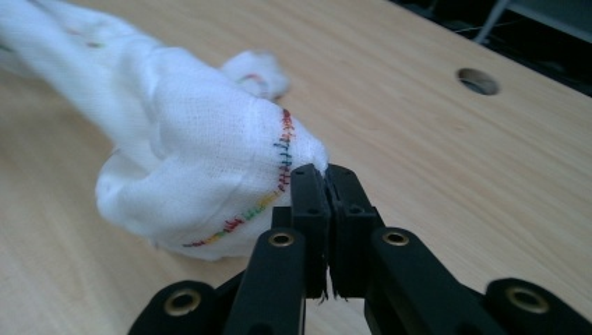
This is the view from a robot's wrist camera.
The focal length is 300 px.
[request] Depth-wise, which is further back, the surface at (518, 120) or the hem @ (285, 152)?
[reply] The surface at (518, 120) is farther.
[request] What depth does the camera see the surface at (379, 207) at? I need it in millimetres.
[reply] 219 mm from the camera.
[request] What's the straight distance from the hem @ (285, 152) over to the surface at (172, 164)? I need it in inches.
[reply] Around 1.6 in, point to point.
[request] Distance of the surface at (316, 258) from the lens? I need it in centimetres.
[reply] About 7.7 cm.
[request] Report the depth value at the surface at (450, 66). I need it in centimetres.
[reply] Estimated at 34.9 cm.
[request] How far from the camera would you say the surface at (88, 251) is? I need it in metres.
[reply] I'd estimate 0.172 m.
